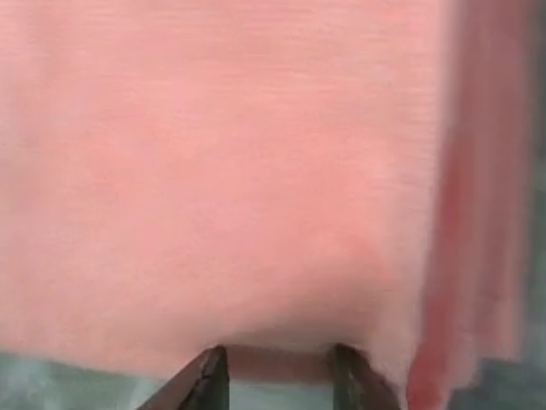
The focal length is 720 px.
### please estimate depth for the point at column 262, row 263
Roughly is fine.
0.15 meters

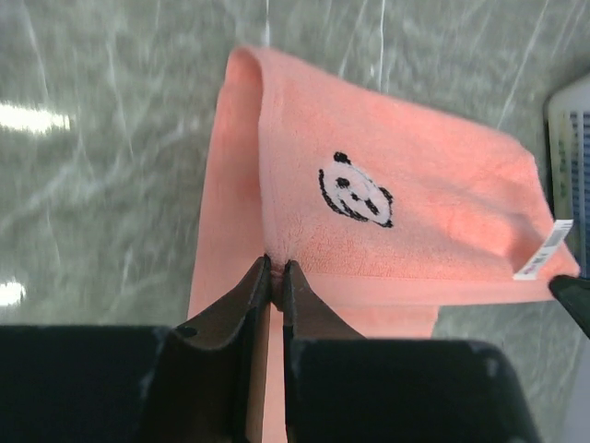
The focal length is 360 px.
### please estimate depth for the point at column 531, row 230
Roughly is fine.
0.25 meters

